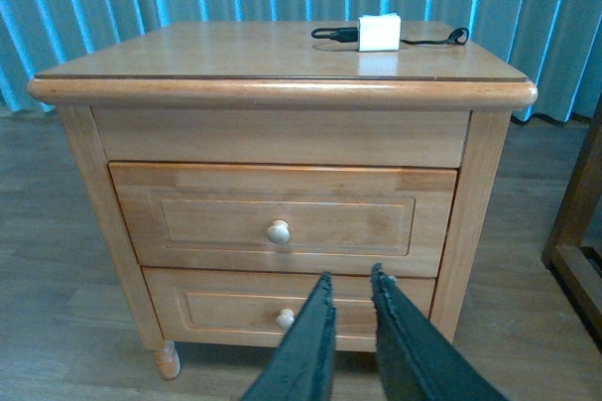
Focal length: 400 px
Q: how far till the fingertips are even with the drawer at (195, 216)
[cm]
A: about 29.8 cm
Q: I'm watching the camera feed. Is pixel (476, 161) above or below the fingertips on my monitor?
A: above
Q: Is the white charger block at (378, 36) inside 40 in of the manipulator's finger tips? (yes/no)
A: yes
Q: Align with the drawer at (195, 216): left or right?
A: left
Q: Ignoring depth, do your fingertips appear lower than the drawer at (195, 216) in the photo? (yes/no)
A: yes
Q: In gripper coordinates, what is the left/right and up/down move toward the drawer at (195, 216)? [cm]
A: left 14.2 cm; down 17.9 cm
